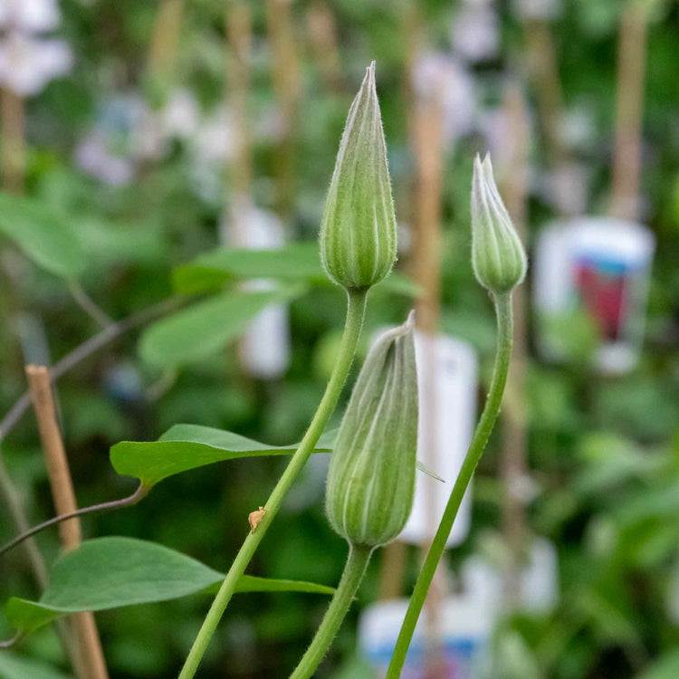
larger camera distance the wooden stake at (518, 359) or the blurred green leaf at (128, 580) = wooden stake
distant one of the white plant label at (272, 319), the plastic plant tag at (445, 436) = white plant label
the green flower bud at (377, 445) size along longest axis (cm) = 4.6
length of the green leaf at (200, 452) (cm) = 6.8
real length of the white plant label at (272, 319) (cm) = 9.7
